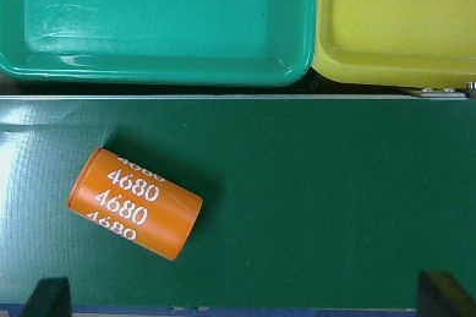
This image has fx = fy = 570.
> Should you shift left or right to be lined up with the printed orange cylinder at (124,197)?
left
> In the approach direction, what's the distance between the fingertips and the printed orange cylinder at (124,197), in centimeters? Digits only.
21.5
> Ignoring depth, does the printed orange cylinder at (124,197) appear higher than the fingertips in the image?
yes
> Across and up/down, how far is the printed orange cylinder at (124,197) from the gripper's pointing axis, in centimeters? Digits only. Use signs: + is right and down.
-6.2, 4.3
